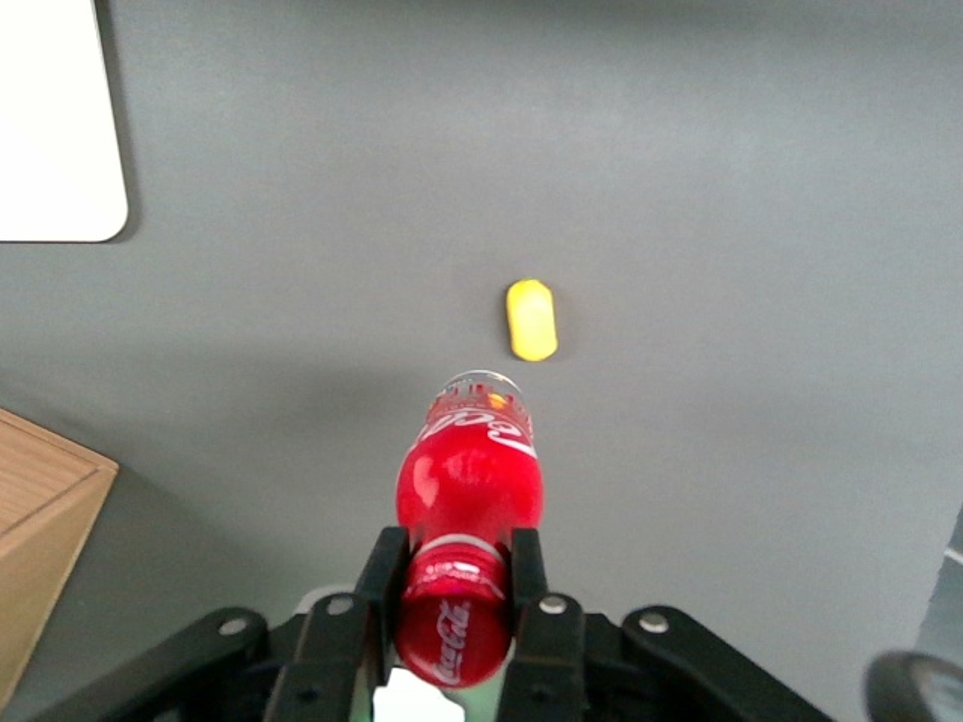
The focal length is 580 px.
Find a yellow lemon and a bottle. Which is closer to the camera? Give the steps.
Yellow lemon: at (530, 319), depth ≈ 55.3 cm
Bottle: at (470, 482), depth ≈ 16.6 cm
Compare the depths: 16.6 < 55.3
Closer to the camera: bottle
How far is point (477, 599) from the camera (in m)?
0.124
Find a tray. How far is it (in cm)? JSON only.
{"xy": [57, 128], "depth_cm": 52.6}
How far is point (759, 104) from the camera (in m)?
0.551
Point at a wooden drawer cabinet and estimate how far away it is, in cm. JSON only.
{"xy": [38, 527], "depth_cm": 50.6}
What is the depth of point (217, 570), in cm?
66.3
